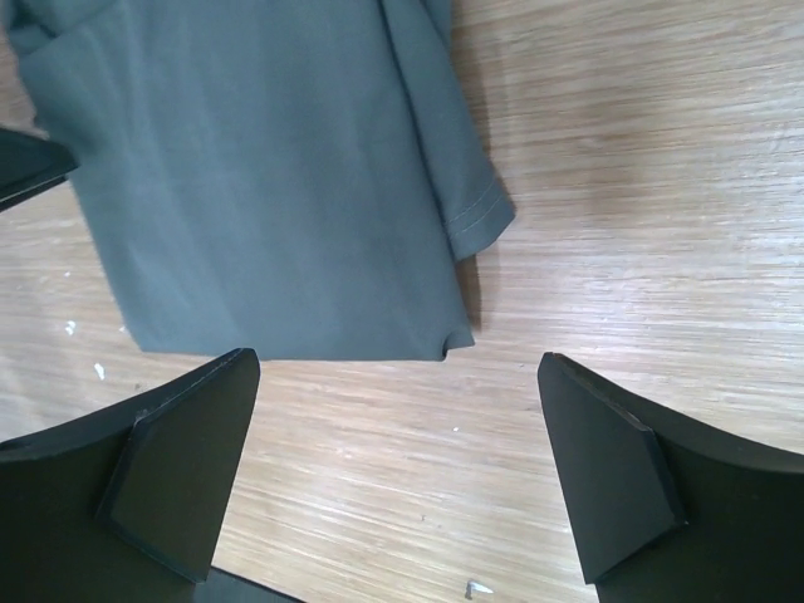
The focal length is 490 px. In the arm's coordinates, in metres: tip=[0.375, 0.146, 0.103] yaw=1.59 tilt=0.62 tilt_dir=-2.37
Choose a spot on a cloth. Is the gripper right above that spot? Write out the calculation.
Cloth: at (285, 182)
Spot straight below the gripper: (483, 266)
Gap right in the picture ≈ -0.080 m
Gap up in the picture ≈ 0.036 m
Picture right, in the arm's axes = (cos(yaw), sin(yaw)) = (cos(1.59), sin(1.59)) = (-0.019, 1.000)
Picture up, in the arm's axes = (-sin(yaw), cos(yaw)) = (-1.000, -0.019)
Move = gap right · picture right + gap up · picture up = -0.080 · (-0.019, 1.000) + 0.036 · (-1.000, -0.019) = (-0.034, -0.081) m
Goal = tip + move = (0.375, 0.146) + (-0.034, -0.081) = (0.341, 0.065) m
Length of the move = √((-0.034)² + (-0.081)²) = 0.088 m
Lined up (within 0.02 m)? 0.088 ≥ 0.02, so no
